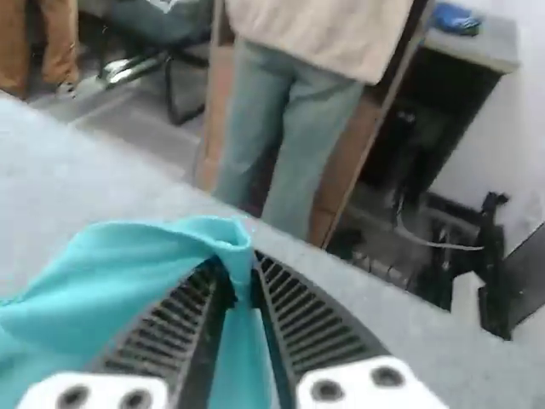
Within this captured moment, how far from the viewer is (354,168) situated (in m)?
1.25

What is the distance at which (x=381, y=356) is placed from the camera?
0.08m

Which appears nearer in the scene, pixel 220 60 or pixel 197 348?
pixel 197 348

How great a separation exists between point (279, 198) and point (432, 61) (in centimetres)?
85.4

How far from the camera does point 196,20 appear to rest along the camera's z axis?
1.70m

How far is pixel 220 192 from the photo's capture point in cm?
126.6

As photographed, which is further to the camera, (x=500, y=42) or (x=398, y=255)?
(x=398, y=255)

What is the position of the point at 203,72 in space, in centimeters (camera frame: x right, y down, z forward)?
(-36.3, -72.4, 220.9)

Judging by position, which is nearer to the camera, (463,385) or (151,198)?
(463,385)

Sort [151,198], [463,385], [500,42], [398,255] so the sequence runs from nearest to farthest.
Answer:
[463,385] < [151,198] < [500,42] < [398,255]

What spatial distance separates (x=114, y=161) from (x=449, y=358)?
448 mm

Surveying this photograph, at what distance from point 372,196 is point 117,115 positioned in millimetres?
1284

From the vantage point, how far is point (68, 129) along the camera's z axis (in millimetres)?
522

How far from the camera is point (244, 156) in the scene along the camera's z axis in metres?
1.14

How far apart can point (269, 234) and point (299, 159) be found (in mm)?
620

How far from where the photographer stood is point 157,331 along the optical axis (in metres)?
0.09

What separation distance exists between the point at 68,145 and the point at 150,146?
128.6 centimetres

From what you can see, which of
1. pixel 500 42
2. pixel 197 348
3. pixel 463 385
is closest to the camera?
pixel 197 348

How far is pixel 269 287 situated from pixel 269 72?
904 mm

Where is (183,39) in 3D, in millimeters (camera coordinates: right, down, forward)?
(-382, -728, 1764)

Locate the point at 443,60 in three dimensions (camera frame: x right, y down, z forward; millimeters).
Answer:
(665, -527, 1472)

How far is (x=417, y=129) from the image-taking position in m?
1.69

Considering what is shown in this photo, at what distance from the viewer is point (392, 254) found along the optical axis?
5.375ft
